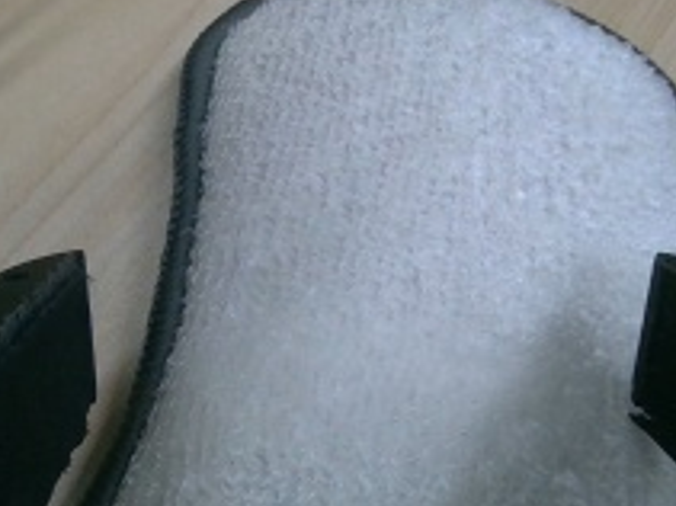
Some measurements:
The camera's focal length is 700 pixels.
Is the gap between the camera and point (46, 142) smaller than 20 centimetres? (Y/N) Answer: Y
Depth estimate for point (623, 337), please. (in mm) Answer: 97 millimetres
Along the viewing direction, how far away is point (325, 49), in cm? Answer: 12.5 centimetres
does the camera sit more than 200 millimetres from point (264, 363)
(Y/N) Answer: N
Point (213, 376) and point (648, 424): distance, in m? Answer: 0.058 metres
